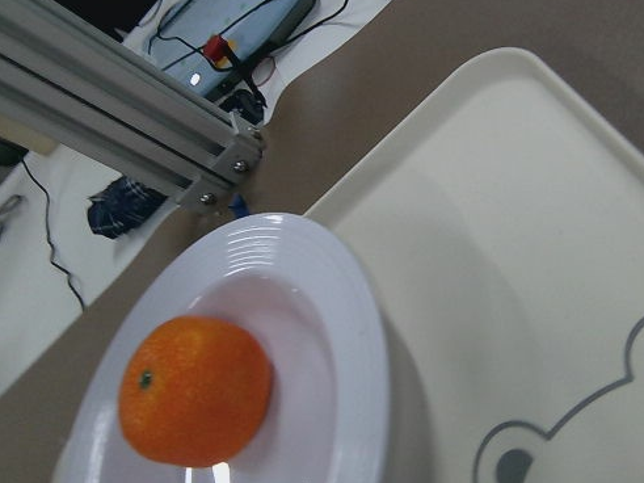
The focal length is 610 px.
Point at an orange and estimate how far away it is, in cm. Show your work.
Pixel: (196, 381)
Endpoints: (181, 465), (207, 318)
Size in pixels = √((207 - 181)² + (465 - 318)²) = 149 px
Physical size ≈ 6.8 cm
Depth = focal length × physical size / size in pixels = 610 × 6.8 / 149 = 27.8 cm
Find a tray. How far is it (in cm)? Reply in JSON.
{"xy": [603, 370], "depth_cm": 21.2}
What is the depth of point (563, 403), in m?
0.216
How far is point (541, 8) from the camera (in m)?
0.302
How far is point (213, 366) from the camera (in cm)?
27.9
